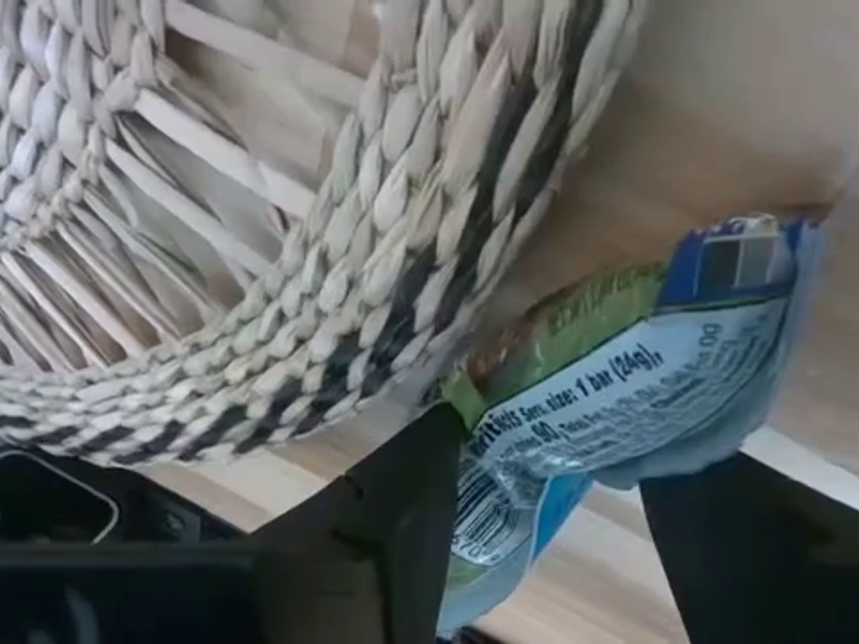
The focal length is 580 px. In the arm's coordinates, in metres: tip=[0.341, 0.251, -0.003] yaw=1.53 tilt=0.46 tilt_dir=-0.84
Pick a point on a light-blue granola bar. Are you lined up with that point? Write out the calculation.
Light-blue granola bar: at (673, 394)
Where the gripper would land: (551, 422)
Error right in the picture: about 0.019 m
Error up in the picture: about 0.028 m
Picture right, in the arm's axes = (cos(yaw), sin(yaw)) = (cos(1.53), sin(1.53)) = (0.041, 0.999)
Picture up, in the arm's axes = (-sin(yaw), cos(yaw)) = (-0.999, 0.041)
Move = error right * picture right + error up * picture up = 0.019 * (0.041, 0.999) + 0.028 * (-0.999, 0.041) = (-0.027, 0.020) m
New position = tip + move = (0.341, 0.251) + (-0.027, 0.020) = (0.314, 0.271) m
Length of the move = sqrt((-0.027)^2 + 0.020^2) = 0.034 m
Lined up (within 0.02 m)? 0.034 >= 0.02, so no
